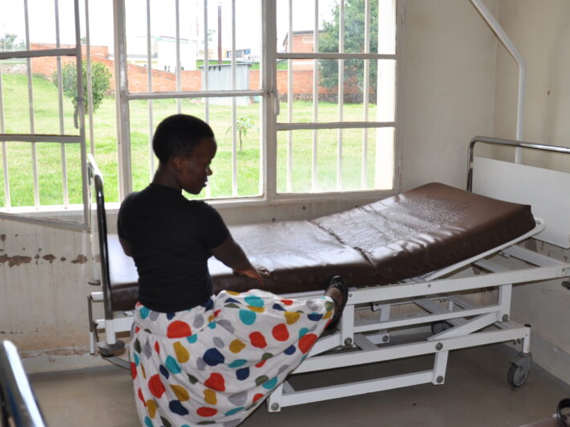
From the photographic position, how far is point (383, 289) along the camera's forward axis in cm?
329

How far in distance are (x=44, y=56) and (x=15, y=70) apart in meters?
0.18

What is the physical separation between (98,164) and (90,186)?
2.05ft

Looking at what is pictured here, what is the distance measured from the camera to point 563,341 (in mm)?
4056

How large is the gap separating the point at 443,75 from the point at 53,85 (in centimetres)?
242

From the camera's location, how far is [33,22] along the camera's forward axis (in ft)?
11.3

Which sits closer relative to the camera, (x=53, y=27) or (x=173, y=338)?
(x=173, y=338)

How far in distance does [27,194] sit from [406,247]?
2.08 m

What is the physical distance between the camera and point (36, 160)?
12.0ft

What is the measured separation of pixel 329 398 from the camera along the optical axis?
3.39 metres

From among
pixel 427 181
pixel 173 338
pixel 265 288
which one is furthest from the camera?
pixel 427 181

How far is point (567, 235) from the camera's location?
11.8 feet

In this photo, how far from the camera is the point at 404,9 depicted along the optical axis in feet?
14.0

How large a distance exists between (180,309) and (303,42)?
7.20 feet

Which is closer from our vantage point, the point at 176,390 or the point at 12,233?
the point at 176,390

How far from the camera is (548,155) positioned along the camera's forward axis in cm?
409

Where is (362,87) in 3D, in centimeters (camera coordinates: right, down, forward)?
(48, -80, 439)

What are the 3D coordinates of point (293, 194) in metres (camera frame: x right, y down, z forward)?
(0.05, -0.12, 4.30)

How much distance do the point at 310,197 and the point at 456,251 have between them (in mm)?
1215

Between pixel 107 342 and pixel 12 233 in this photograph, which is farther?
pixel 12 233

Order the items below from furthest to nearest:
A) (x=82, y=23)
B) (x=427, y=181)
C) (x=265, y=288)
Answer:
(x=427, y=181), (x=82, y=23), (x=265, y=288)

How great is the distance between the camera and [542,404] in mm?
3690

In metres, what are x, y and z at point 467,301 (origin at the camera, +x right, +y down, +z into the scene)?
(1.08, 0.52, 4.16)
